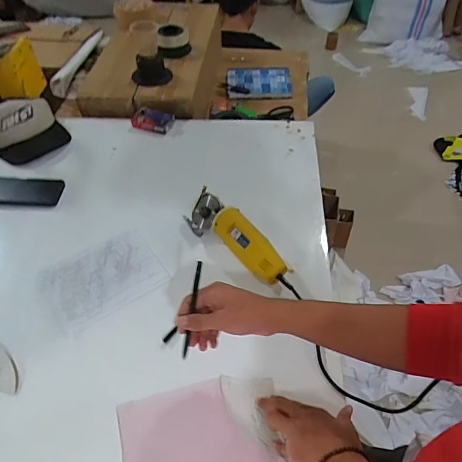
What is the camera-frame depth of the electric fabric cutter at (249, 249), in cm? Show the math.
Edges: (185, 216), (300, 299)
Real size parallel to the image plane ~ 27.0 cm
Size in pixels = sqrt((300 - 185)**2 + (299 - 216)**2) = 142 px
Focal length ~ 400 px
Depth = focal length * real size / size in pixels = 400 * 27.0 / 142 = 76.1 cm
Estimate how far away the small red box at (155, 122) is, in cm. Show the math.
Edges: (132, 116), (172, 125)
Real size parallel to the image plane ~ 10.4 cm
Size in pixels = sqrt((172 - 132)**2 + (125 - 116)**2) = 41 px
Depth = focal length * real size / size in pixels = 400 * 10.4 / 41 = 101.5 cm
